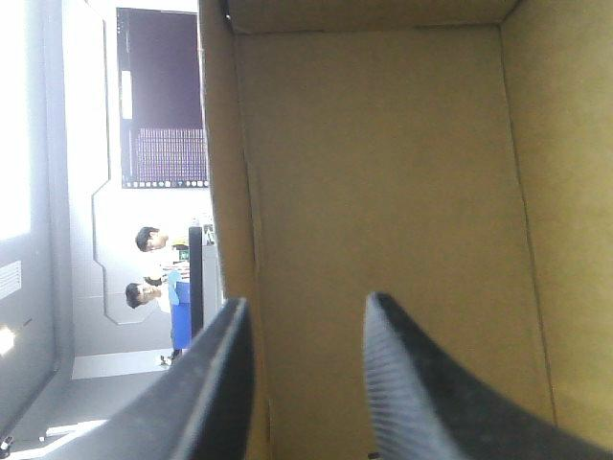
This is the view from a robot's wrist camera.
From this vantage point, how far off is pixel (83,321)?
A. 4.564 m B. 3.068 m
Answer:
A. 4.564 m
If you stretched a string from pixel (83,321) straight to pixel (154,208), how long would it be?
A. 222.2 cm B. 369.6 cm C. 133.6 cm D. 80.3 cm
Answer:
C. 133.6 cm
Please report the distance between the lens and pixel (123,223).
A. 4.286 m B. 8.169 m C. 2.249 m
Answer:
A. 4.286 m
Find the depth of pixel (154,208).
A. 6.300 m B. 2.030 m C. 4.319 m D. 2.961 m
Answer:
C. 4.319 m
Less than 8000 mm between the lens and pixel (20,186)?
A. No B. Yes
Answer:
B. Yes
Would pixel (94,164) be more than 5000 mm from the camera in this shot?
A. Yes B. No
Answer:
B. No
